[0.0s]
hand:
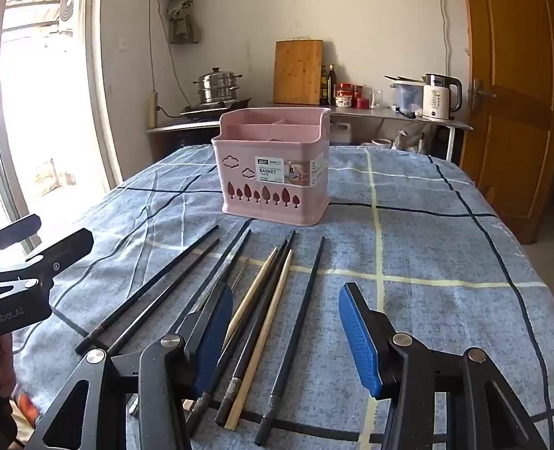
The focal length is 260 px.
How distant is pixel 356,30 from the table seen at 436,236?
From the table seen at 436,236 to pixel 356,30 it is 158.4 cm.

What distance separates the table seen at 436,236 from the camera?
In this image, the depth of the table seen at 436,236 is roughly 29.1 cm.

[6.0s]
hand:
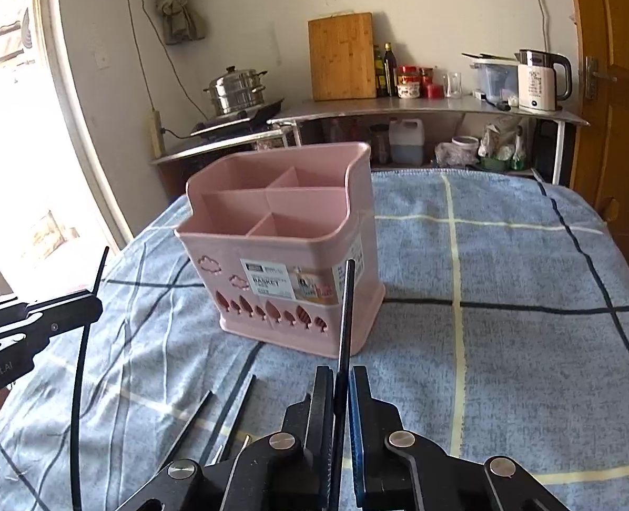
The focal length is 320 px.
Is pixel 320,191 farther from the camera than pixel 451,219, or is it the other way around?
Between pixel 320,191 and pixel 451,219, the more distant from the lens is pixel 451,219.

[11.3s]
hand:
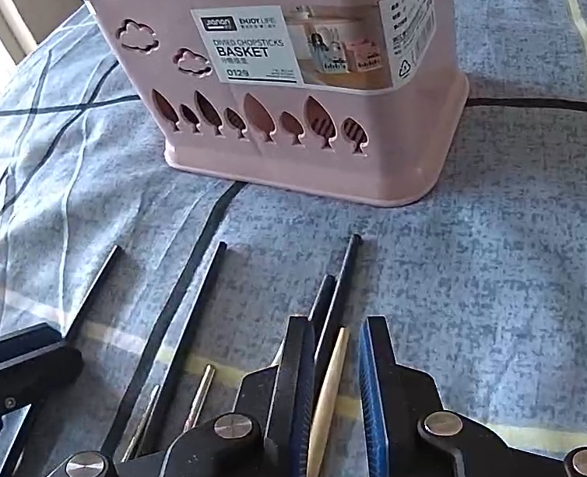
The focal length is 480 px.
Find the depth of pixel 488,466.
Seen from the camera, pixel 488,466 lies at a depth of 6.7 cm.

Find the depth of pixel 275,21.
The distance between the camera and pixel 275,21 comes out to 14.5 cm.

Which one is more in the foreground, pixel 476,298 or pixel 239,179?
Measured from the camera, the closer of pixel 476,298 and pixel 239,179 is pixel 476,298.

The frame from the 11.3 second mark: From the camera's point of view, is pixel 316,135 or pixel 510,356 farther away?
Of pixel 510,356 and pixel 316,135, the one sitting further away is pixel 316,135.

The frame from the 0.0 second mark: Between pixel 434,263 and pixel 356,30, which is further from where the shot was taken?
Between pixel 356,30 and pixel 434,263, the object deeper in the scene is pixel 356,30.

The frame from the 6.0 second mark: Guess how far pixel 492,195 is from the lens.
In camera coordinates, pixel 492,195 has a depth of 41.9 cm.

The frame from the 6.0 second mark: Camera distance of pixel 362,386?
The depth of pixel 362,386 is 10.0 cm.

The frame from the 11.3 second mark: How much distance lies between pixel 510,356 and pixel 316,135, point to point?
A string stretched from pixel 510,356 to pixel 316,135 would measure 11.0 cm.

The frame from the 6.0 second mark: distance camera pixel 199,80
The estimated depth of pixel 199,80 from the camera is 159.0 cm.

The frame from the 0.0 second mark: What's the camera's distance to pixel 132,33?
Measured from the camera, pixel 132,33 is 107.8 cm away.

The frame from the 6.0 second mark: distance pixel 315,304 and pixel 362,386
The distance from pixel 315,304 to pixel 362,386 is 12.8 cm.

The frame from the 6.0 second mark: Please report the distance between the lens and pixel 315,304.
The range from the camera to pixel 315,304 is 22.7 cm.

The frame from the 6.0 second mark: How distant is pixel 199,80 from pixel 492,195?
The vector from pixel 492,195 to pixel 199,80 has a length of 175.8 cm.

